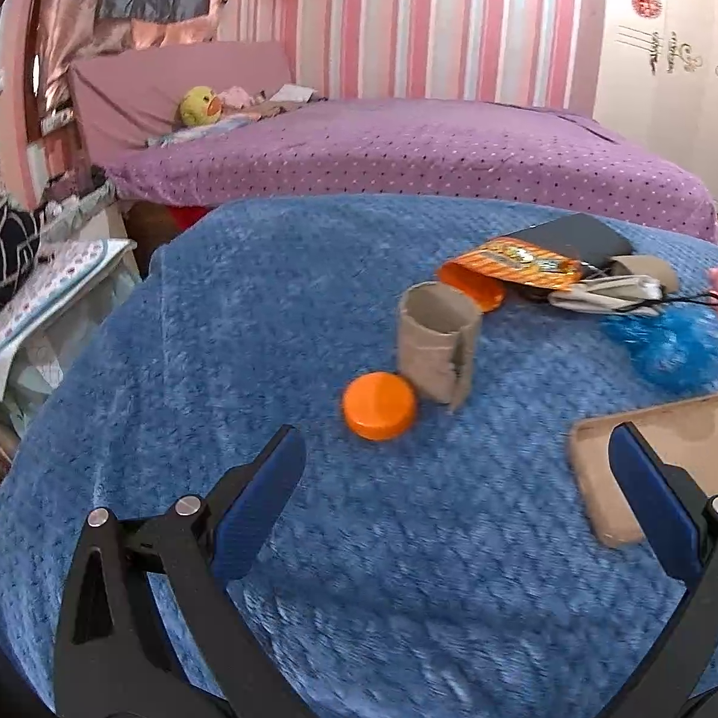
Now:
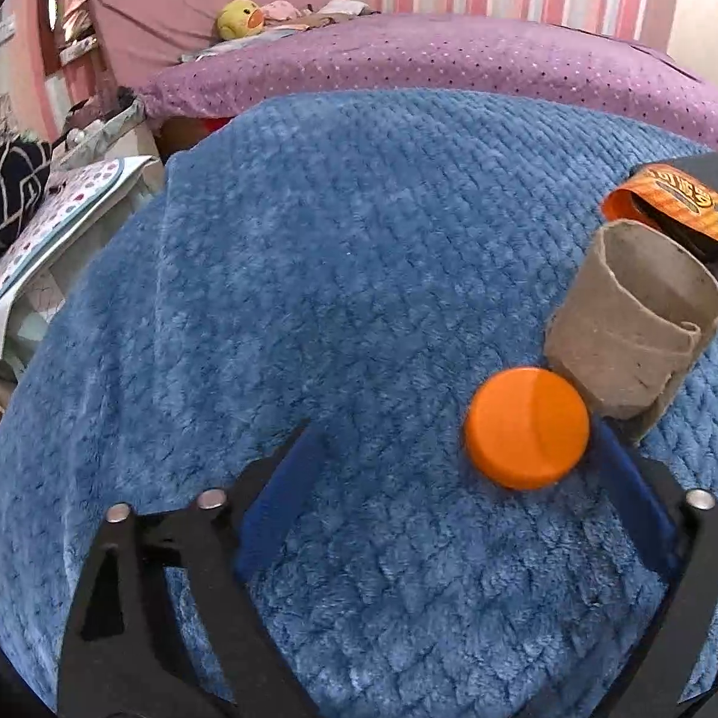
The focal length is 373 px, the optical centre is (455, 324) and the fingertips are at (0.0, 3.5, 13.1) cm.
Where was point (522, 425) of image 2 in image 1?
[371, 402]
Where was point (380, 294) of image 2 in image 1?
[302, 340]
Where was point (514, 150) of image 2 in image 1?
[399, 241]
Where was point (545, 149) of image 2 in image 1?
[423, 238]
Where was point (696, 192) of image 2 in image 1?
[520, 253]
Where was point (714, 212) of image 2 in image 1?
[535, 264]
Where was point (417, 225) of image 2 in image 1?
[327, 299]
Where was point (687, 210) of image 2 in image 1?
[507, 268]
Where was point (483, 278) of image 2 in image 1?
[364, 329]
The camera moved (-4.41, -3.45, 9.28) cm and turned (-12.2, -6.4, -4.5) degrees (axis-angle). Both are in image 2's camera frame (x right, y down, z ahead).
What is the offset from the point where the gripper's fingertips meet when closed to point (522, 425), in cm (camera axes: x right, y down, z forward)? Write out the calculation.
In image 1: (371, 402)
Lens distortion: small
Without the rotation = (371, 402) rotated by (12.2, 6.4, 4.5) degrees = (413, 316)
Disparity in x = 413 - 522 = -109 px
Pixels from centre = 413 - 455 = -42 px
Depth = (focal length * move right - pixels from centre * move ahead) / disparity = (373 * (-4.41) - (-42) * 9.28) / (-109) = (-1644.93 - (-389.76)) / (-109) = -1255.17 / (-109) = 11.5 cm
Right of the camera ~ 2.2 cm
Down from the camera ~ 3.2 cm
Offset = (right, down, depth) - fingertips = (2.2, 3.2, 11.5) - (0.0, 3.5, 13.1) = (2.2, -0.3, -1.6) cm
Is that point where the fingertips would close? maybe
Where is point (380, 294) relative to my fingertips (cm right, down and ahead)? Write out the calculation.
In image 1: (302, 340)
Lens distortion: small
Without the rotation = (302, 340) rotated by (12.2, 6.4, 4.5) degrees = (349, 251)
Disparity in y = 251 - 294 = -43 px
Pixels from centre = 251 - 324 = -73 px
Depth = (focal length * move down - pixels from centre * move ahead) / disparity = (373 * (-3.45) - (-73) * 9.28) / (-43) = (-1286.85 - (-677.44)) / (-43) = -609.41 / (-43) = 14.2 cm
Right of the camera = (x - centre x) * depth / focal length = (380 - 455) * 14.2 / 373 = -2.9 cm
Down from the camera = (y - centre y) * depth / focal length = (294 - 324) * 14.2 / 373 = -1.1 cm
Offset = (right, down, depth) - fingertips = (-2.9, -1.1, 14.2) - (0.0, 3.5, 13.1) = (-2.9, -4.6, 1.1) cm
Is that point where the fingertips would close? no
